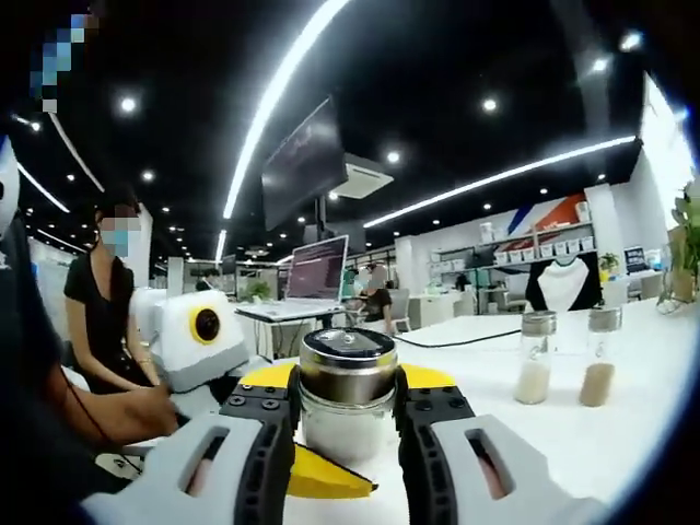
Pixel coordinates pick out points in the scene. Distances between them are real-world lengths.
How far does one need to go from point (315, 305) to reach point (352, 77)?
2.277m

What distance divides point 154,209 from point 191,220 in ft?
3.606

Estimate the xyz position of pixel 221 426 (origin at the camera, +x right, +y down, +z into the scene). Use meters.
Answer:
(-0.037, 0.049, 0.048)

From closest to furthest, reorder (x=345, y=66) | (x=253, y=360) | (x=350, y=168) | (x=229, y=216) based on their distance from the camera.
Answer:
(x=253, y=360) → (x=345, y=66) → (x=350, y=168) → (x=229, y=216)

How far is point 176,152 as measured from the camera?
2.452 metres

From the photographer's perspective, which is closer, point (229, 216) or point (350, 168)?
point (350, 168)

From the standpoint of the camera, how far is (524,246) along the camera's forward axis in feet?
12.579

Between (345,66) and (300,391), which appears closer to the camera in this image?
(300,391)

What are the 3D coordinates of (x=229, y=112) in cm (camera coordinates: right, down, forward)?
(-139.7, -177.6, 203.0)

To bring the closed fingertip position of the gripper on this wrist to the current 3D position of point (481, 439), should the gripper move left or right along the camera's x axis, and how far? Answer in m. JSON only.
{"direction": "right", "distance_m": 0.028}

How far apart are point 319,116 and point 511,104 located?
2782mm

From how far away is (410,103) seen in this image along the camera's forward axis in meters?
2.146

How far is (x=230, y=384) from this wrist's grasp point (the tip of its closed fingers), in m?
0.110

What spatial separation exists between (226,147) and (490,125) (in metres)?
3.679

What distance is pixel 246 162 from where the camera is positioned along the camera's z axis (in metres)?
2.617

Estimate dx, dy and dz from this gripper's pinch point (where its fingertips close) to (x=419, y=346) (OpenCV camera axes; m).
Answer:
(0.197, 0.187, 0.490)

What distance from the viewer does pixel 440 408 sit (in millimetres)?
63

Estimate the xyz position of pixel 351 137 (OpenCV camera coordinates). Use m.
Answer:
(0.052, -1.695, 2.797)

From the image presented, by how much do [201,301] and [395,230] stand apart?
6.067 metres

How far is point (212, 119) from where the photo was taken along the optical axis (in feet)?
6.816

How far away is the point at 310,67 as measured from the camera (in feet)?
5.323

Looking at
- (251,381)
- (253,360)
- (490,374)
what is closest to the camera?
(251,381)

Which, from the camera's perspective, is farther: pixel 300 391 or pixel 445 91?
pixel 445 91

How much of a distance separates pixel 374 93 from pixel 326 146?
2.008 m

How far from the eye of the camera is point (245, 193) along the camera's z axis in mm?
4016

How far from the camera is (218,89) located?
1.640 m

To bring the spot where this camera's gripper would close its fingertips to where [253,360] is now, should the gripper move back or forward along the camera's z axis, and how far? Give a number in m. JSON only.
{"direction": "forward", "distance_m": 0.047}
